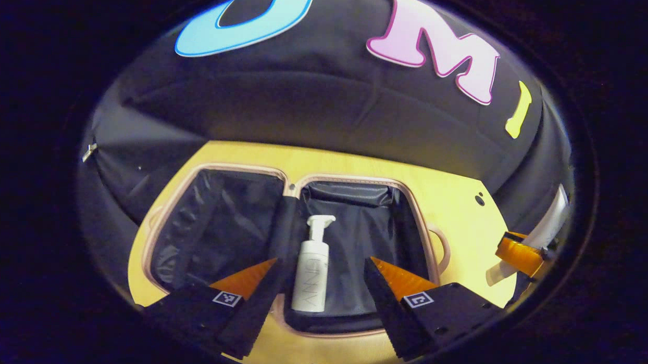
> camera to the point at <368, 139> distance pls
Report lengths in centimetres.
Its depth is about 42.7 cm.
> What's farther from the viewpoint: the point at <385, 264> or the point at <225, 94>?
My answer is the point at <225, 94>.
> From where this photo was taken, how far away is the point at <463, 139> in centimetres?
About 35.8 cm.
> What's the distance from my viewpoint to the point at <276, 244> in centimetres?
About 20.5 cm from the camera.
> What's the range from the camera to the point at <447, 202> in centimetres?
About 41.3 cm.
> Range to the point at <375, 86> in centimetres?
Estimated at 27.4 cm.
> Length of the straight line joining the point at <368, 139> and the point at <375, 86> in centimetres?
It comes to 17.7 cm.
